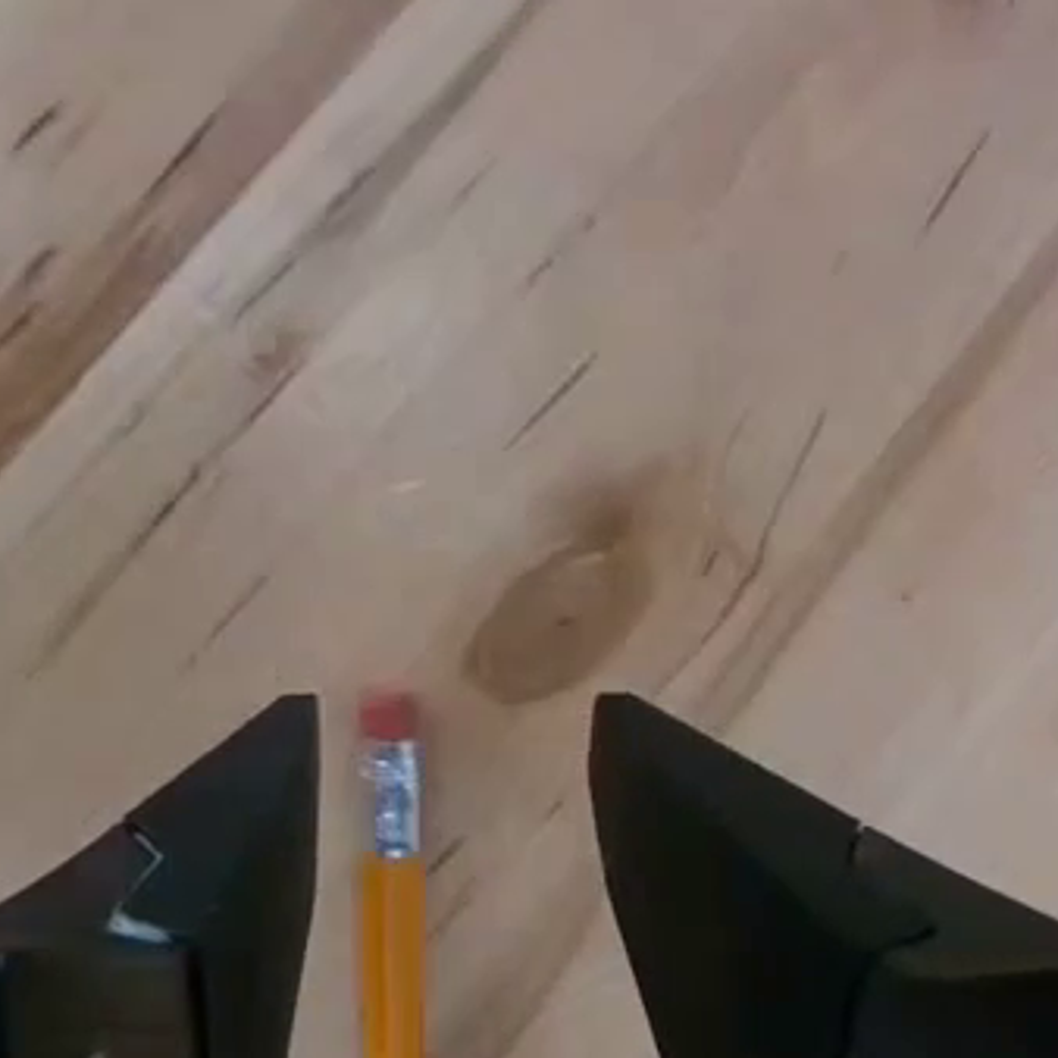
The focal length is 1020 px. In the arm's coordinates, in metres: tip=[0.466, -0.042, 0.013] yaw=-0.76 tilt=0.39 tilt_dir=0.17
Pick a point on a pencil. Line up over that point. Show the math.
Pencil: pixel (392, 909)
Spot straight below the gripper: (421, 714)
Offset right in the image ≈ -0.004 m
Offset up in the image ≈ -0.025 m
Image right, in the arm's axes = (cos(yaw), sin(yaw)) = (cos(-0.76), sin(-0.76)) = (0.725, -0.689)
Image up, in the arm's axes = (-sin(yaw), cos(yaw)) = (0.689, 0.725)
Move = offset right · image right + offset up · image up = -0.004 · (0.725, -0.689) + (-0.025) · (0.689, 0.725) = (-0.020, -0.015) m
Goal = tip + move = (0.466, -0.042) + (-0.020, -0.015) = (0.446, -0.057) m
Length of the move = √((-0.020)² + (-0.015)²) = 0.025 m
Already lined up (within 0.02 m)? 0.025 ≥ 0.02, so no
